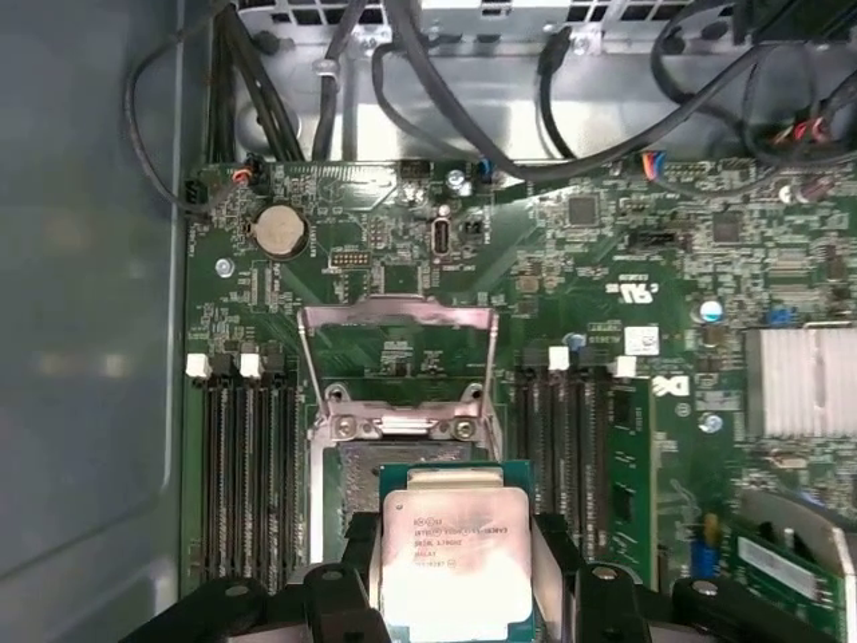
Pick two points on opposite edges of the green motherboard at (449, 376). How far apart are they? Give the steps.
Physical size ≈ 21.7 cm
Edge pixels: (192, 376), (747, 376)
Size in the image = 747 - 192 = 555 px
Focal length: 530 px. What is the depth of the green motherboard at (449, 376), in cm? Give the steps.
Depth = focal length × physical size / size in the image = 530 × 21.7 / 555 = 20.7 cm
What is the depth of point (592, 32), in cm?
23.3
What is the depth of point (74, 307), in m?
0.15
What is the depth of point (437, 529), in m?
0.15
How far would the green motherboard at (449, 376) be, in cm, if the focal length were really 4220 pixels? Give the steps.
Depth = focal length × physical size / size in the image = 4220 × 21.7 / 555 = 165.0 cm
